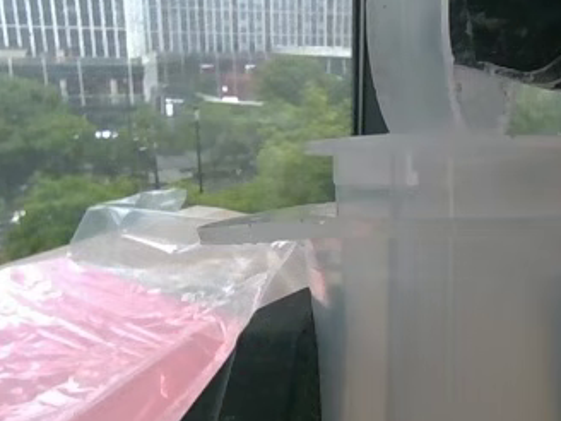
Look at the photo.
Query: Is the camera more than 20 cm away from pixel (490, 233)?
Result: Nope.
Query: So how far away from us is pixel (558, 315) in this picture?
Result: 7.2 cm.
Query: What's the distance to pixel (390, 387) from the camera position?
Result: 7.5 cm.
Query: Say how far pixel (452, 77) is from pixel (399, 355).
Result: 3.3 cm.
